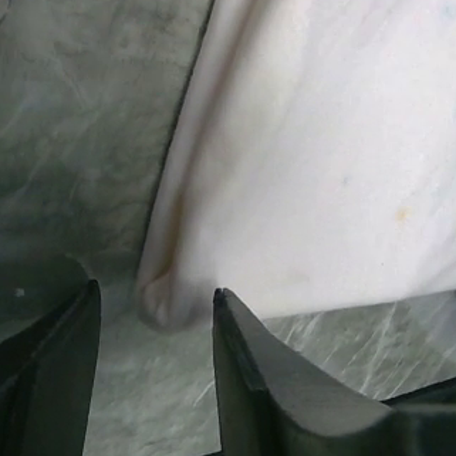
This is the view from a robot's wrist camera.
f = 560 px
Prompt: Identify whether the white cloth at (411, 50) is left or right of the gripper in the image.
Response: right

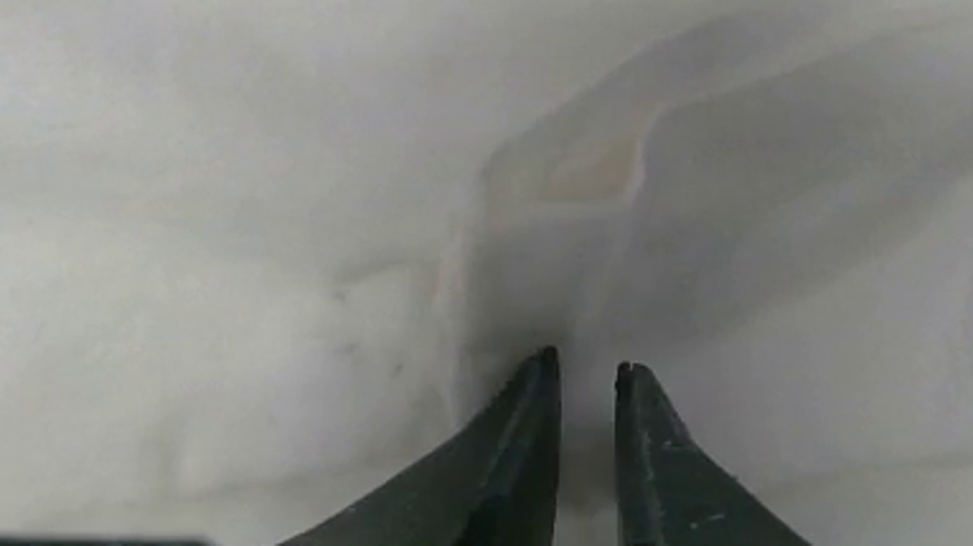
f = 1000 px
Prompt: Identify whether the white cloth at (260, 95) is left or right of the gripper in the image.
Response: left

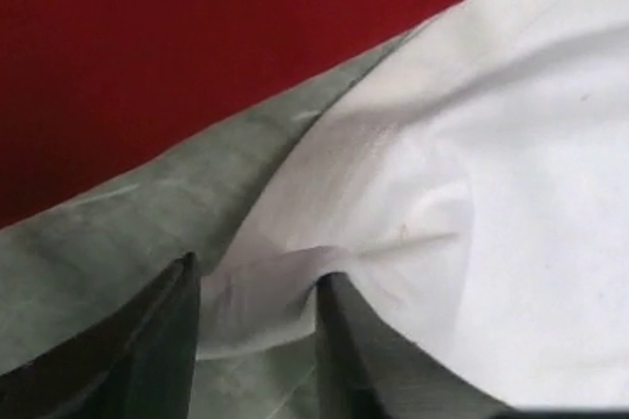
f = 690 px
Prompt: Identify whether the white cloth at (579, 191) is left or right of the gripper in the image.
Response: right

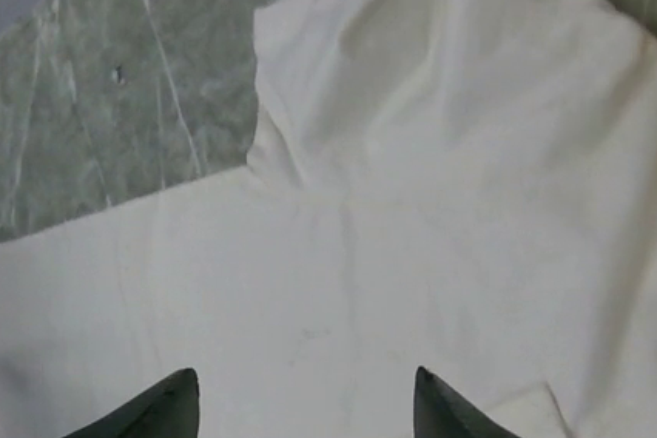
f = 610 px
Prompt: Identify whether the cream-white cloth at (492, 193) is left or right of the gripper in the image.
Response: right

